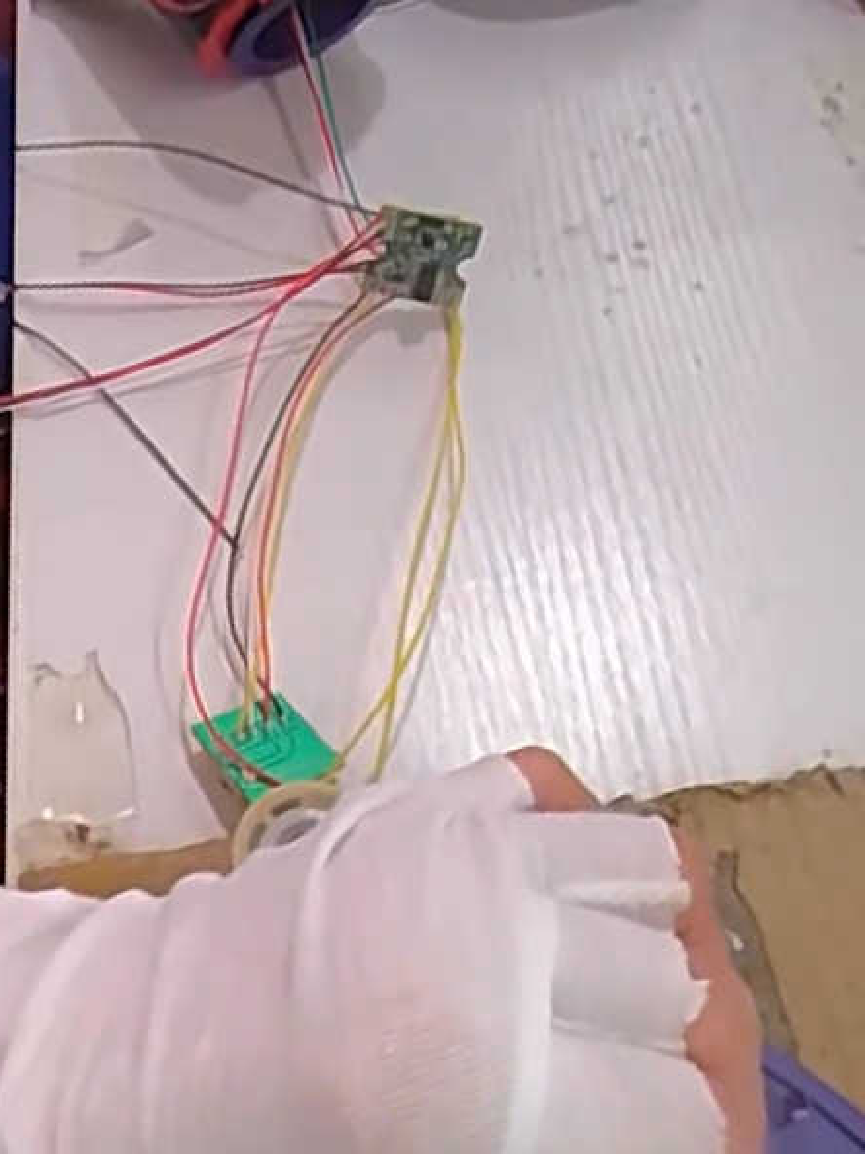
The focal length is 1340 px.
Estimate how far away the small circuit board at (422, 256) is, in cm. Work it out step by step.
Edges: (378, 218), (480, 240)
True span ~ 2.6 cm
Span in pixels = sqrt((480 - 378)**2 + (240 - 218)**2) = 104 px
Depth = focal length * true span / span in pixels = 1340 * 2.6 / 104 = 33.5 cm
